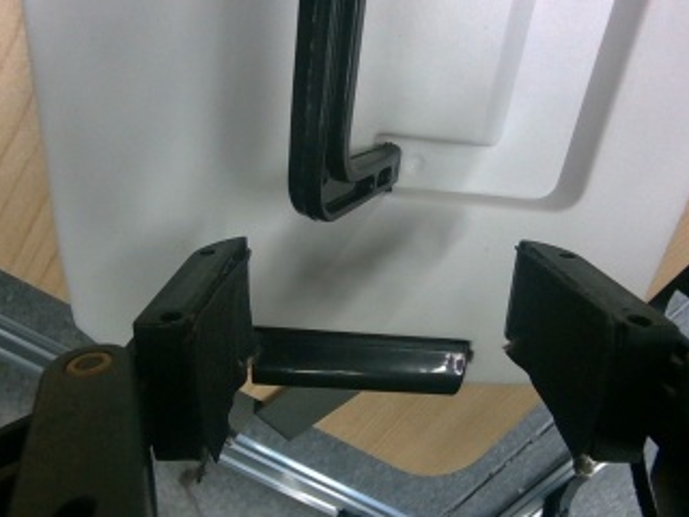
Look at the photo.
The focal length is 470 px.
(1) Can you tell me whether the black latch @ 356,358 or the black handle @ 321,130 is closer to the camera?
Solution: The black handle
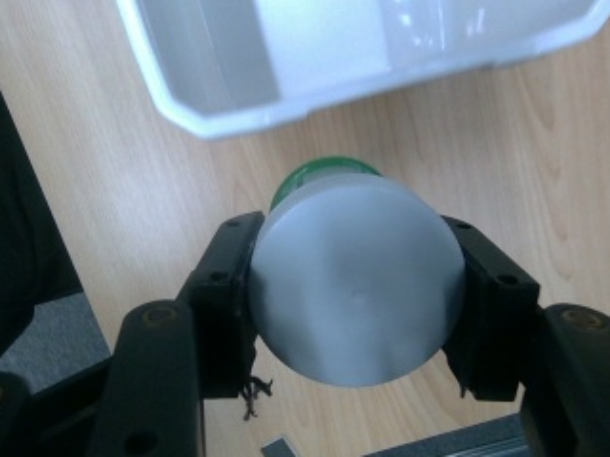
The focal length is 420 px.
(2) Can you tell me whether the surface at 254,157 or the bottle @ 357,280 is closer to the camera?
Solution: The bottle @ 357,280
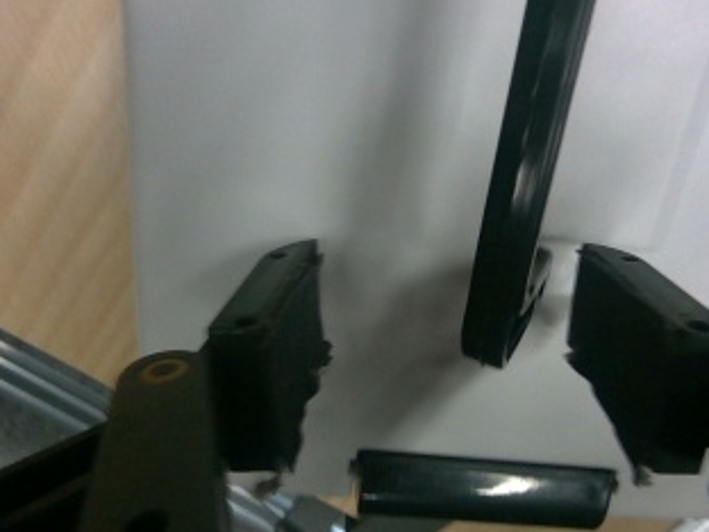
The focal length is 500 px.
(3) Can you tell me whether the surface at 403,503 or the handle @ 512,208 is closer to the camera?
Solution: The handle @ 512,208
